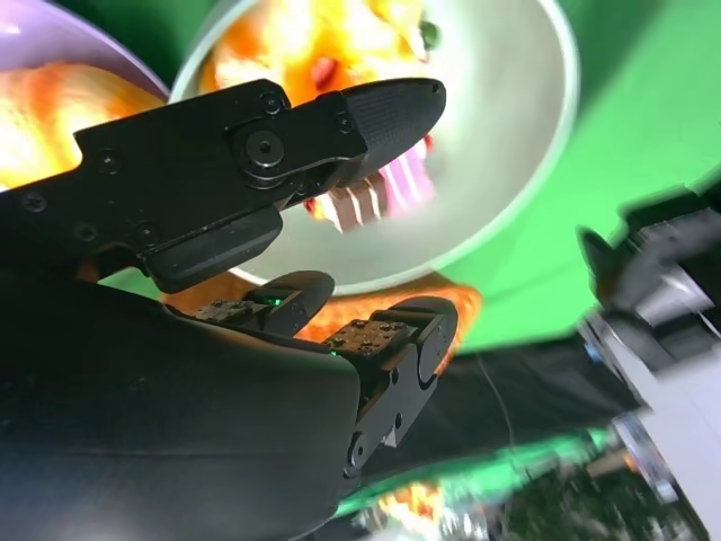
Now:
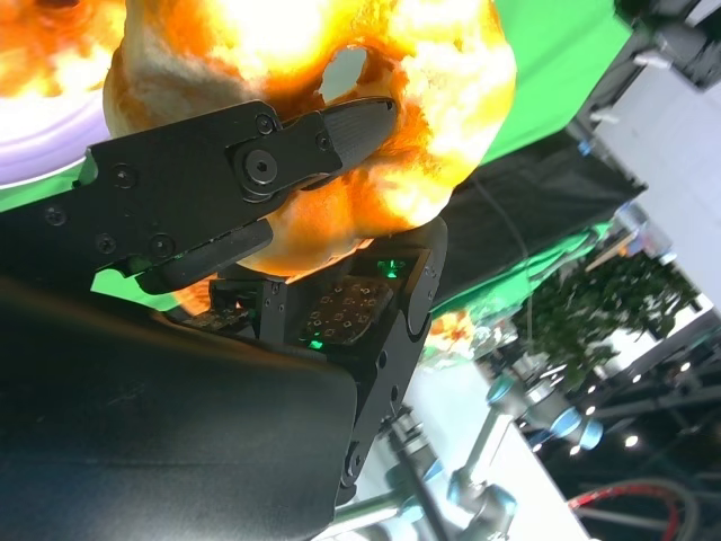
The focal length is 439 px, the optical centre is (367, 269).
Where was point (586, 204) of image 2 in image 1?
[583, 406]
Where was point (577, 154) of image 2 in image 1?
[584, 356]
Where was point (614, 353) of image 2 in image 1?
out of view
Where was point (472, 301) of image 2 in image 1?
[448, 477]
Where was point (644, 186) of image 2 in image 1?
[647, 405]
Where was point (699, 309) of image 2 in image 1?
out of view
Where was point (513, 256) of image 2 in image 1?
[498, 439]
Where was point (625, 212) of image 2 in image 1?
[624, 425]
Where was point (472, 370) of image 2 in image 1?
out of view
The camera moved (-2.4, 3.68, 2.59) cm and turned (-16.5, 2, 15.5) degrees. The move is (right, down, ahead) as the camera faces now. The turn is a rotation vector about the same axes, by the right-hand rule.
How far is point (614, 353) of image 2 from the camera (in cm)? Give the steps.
In image 1: out of view, so can't triangulate
Estimated depth ≈ 390.4 cm
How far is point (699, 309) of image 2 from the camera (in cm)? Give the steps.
In image 1: out of view, so can't triangulate
Estimated depth ≈ 423.1 cm
